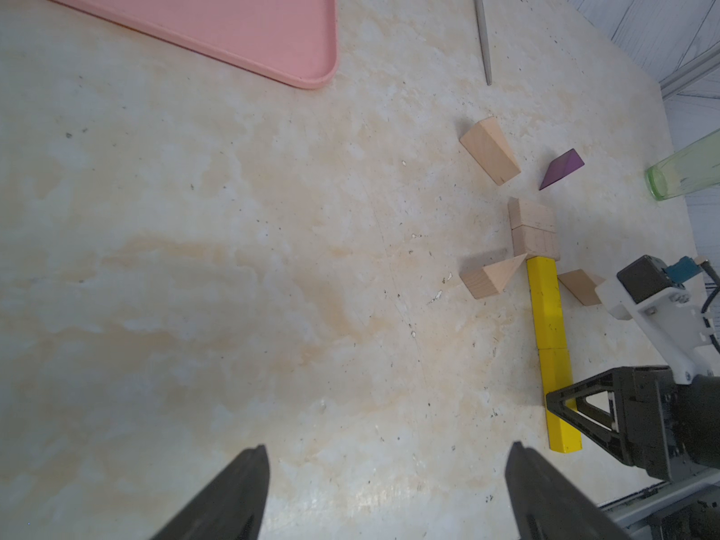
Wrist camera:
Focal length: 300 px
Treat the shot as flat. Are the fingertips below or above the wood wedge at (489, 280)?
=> below
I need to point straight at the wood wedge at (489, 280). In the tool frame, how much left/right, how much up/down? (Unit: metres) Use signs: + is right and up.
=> 0.10, -0.03
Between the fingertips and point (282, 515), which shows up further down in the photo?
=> point (282, 515)
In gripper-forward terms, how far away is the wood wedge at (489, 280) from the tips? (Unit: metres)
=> 0.16
